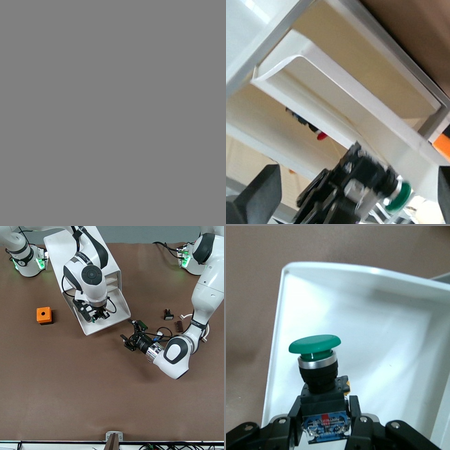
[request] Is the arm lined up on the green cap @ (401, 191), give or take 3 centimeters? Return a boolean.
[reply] False
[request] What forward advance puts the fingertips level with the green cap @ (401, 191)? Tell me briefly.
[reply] 8.9 centimeters.
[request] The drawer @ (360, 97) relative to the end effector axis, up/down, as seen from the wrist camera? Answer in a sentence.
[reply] Offset is 3.9 centimeters up.
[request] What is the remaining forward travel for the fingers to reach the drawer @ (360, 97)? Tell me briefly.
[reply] Around 7.9 centimeters forward.
